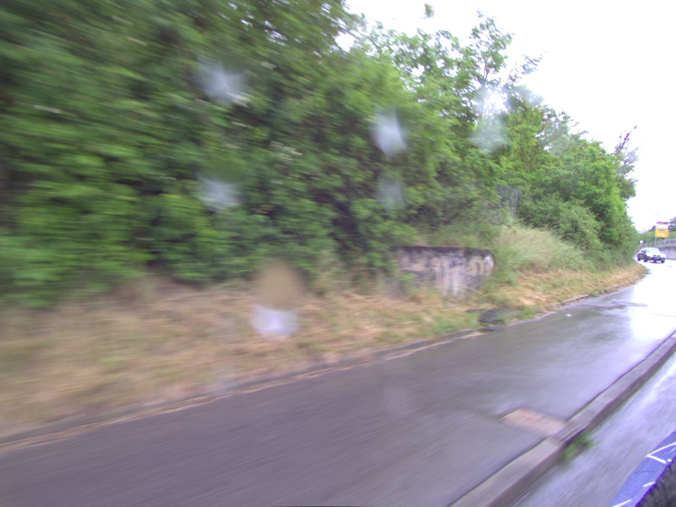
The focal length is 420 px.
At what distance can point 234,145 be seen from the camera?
4.99 m

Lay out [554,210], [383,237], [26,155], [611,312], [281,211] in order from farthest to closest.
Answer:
[554,210] → [611,312] → [383,237] → [281,211] → [26,155]

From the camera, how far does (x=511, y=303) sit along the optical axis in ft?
29.4

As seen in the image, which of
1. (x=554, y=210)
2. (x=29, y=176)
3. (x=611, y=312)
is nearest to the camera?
(x=29, y=176)

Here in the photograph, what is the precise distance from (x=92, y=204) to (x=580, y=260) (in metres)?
15.3

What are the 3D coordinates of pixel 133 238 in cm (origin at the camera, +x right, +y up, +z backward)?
(-221, 15, -445)

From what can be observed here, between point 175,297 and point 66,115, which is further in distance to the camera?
point 175,297

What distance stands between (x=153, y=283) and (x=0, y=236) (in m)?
1.39

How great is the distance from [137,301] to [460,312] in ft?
18.0

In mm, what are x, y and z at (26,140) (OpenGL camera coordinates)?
(-2642, 919, -3464)

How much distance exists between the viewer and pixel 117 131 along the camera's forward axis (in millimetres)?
3910

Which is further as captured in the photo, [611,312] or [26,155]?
[611,312]

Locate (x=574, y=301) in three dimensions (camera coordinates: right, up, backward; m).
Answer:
(5.86, -1.14, -10.61)

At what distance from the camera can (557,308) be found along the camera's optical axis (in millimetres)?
9394

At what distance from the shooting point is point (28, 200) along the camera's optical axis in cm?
361

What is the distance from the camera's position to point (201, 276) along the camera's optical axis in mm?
4696

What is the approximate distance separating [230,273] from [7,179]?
2350 millimetres

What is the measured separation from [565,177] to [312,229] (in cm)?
1756

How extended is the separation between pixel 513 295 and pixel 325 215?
5.29 meters

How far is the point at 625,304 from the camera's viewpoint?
1022 centimetres

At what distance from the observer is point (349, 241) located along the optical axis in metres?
7.49

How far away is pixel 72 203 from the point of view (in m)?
3.84

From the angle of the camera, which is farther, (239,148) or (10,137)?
(239,148)
